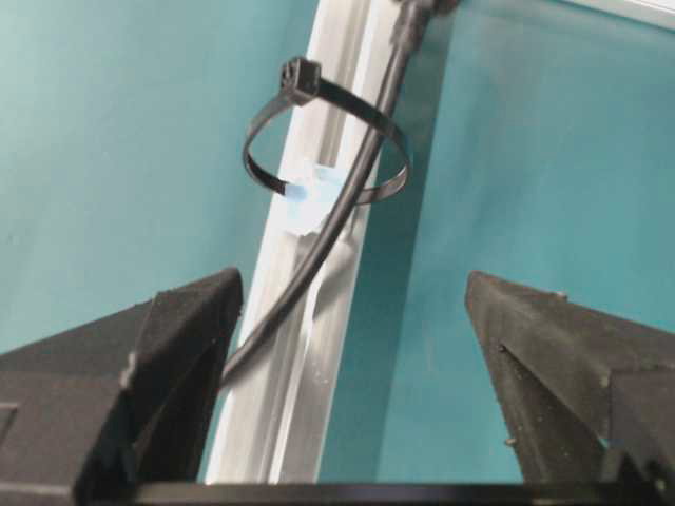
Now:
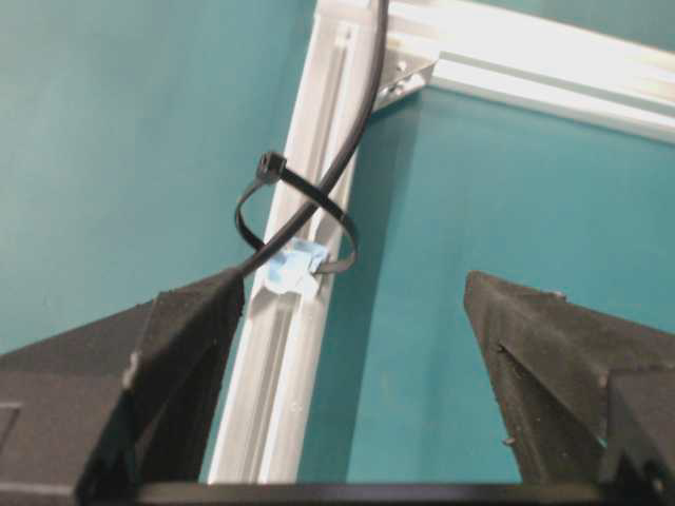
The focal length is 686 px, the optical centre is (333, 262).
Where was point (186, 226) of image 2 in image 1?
[185, 148]
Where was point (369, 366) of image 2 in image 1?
[408, 323]
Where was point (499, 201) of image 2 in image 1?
[570, 122]
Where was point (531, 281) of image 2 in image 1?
[607, 221]
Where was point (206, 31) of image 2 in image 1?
out of view
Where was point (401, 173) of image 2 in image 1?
[450, 85]
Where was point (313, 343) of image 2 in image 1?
[341, 298]
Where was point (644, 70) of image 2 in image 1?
out of view
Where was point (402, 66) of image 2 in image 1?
out of view
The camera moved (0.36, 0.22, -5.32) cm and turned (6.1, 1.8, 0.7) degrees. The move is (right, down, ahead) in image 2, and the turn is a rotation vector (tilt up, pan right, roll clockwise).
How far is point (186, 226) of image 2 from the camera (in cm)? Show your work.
Match in image 1: (185, 148)
Lens distortion: small
Corrected for the turn = (185, 148) rotated by (-6.1, -1.8, -0.7) degrees = (163, 223)
Parallax in x = 163 - 186 = -23 px
Pixels from centre = 163 - 333 = -170 px
Depth = (focal length * move right - pixels from centre * move ahead) / parallax = (686 * 0.36 - (-170) * (-5.32)) / (-23) = (246.96 - 904.4) / (-23) = -657.44 / (-23) = 28.6 cm
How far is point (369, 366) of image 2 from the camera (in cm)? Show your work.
Match in image 1: (408, 323)
Lens distortion: small
Corrected for the turn = (408, 323) rotated by (-6.1, -1.8, -0.7) degrees = (388, 397)
Parallax in y = 397 - 366 = 31 px
Pixels from centre = 397 - 262 = 135 px
Depth = (focal length * move down - pixels from centre * move ahead) / parallax = (686 * 0.22 - 135 * (-5.32)) / 31 = (150.92 - (-718.2)) / 31 = 869.12 / 31 = 28.0 cm
